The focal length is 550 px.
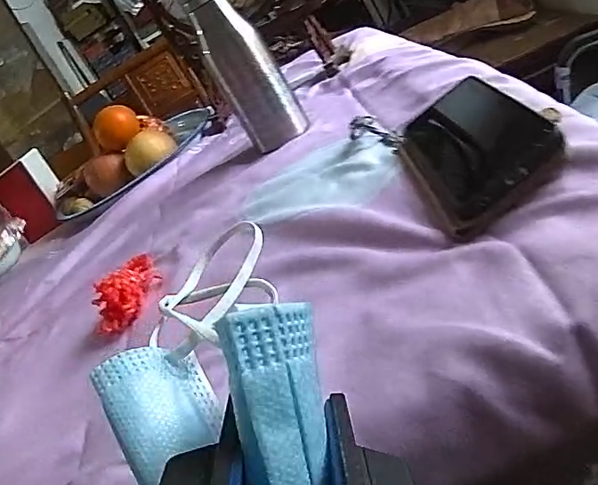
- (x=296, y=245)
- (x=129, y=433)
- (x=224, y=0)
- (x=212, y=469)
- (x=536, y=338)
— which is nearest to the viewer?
(x=212, y=469)

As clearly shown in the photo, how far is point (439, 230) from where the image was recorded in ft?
0.993

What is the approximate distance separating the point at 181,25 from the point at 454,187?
25.65 inches

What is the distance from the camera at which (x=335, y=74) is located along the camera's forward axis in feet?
2.468

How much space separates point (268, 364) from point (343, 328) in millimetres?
172

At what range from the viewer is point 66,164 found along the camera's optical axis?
187.7cm

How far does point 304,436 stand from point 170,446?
36 mm

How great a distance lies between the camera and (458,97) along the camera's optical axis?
1.302ft

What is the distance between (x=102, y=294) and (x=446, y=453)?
312 mm

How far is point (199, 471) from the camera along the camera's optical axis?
9.1 cm

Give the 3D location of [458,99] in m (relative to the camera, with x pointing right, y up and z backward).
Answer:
(0.120, 0.108, -0.394)

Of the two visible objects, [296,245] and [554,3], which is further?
[554,3]

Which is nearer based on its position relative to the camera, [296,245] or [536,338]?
[536,338]

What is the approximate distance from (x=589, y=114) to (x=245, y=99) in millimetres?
692

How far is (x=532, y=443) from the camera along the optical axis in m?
0.186

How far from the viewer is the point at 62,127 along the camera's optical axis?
3.294 metres

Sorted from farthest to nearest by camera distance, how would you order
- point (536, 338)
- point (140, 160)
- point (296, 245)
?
point (140, 160), point (296, 245), point (536, 338)

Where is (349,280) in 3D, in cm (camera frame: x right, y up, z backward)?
(2.8, -2.1, -30.9)

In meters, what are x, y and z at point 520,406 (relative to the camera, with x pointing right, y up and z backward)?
(0.084, -0.061, -0.190)

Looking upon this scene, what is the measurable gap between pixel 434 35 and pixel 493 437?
5.292 ft

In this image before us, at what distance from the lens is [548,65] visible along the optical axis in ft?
4.283

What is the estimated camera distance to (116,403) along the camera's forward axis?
0.391 ft

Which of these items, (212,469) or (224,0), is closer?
(212,469)
